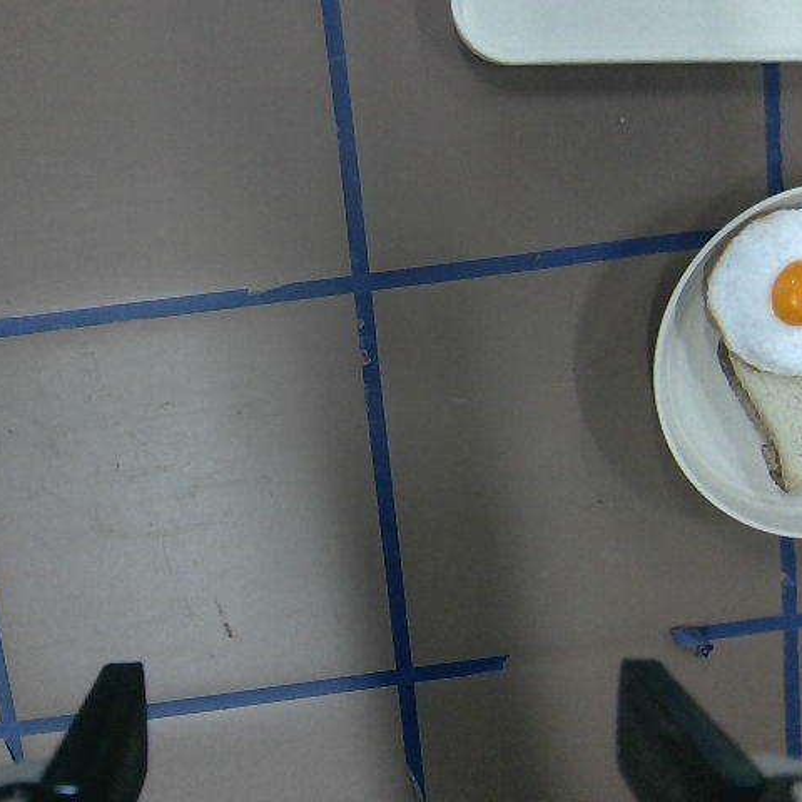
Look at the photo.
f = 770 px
In the tool frame, where vertically is the fried egg at (776,283) compared with the gripper's line of pointing?
In tool coordinates, the vertical delta from the gripper's pointing axis to the fried egg at (776,283) is 9.3 cm up.
In the tool frame, where vertically is the bread at (799,410) compared with the gripper's line of pointing?
In tool coordinates, the vertical delta from the gripper's pointing axis to the bread at (799,410) is 2.2 cm up.
If you want to line up with the bread at (799,410), is it a left or a right move?
To reach the bread at (799,410), the hand has to go right.
left/right distance from the fingertips to the fried egg at (776,283)
In the left-right direction, the fried egg at (776,283) is displaced from the claw by 23.4 cm right.
